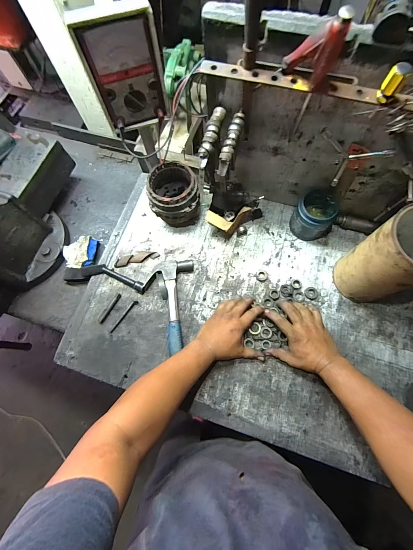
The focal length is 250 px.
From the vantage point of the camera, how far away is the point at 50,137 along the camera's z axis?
2.827ft

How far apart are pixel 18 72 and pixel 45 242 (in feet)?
3.547

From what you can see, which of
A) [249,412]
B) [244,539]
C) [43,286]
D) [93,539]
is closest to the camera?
[93,539]

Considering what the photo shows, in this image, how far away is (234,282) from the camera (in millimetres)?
647

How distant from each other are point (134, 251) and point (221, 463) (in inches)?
20.46

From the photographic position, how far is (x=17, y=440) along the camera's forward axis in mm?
1214

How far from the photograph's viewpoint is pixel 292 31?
1.142 ft

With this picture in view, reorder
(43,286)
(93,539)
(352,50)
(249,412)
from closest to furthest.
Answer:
(93,539), (352,50), (249,412), (43,286)

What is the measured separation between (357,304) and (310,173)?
33.5 cm

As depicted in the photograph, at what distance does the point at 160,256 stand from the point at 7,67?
1288 mm

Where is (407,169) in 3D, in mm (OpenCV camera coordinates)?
(342, -179, 429)

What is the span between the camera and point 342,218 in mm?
655

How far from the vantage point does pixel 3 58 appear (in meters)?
1.127

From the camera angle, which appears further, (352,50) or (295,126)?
(295,126)

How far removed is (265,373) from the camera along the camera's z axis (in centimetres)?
57.4

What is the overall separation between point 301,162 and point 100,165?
62.9 cm

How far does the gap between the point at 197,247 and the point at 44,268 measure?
43.1cm

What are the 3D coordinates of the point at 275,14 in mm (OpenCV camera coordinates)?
(95, -359, 348)

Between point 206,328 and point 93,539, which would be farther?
point 206,328

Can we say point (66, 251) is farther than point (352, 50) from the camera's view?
Yes

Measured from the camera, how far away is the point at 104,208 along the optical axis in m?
0.784

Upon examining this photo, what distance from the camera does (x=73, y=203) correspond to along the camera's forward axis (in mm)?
782

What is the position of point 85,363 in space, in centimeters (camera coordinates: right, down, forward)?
(-28.9, 21.0, 60.2)
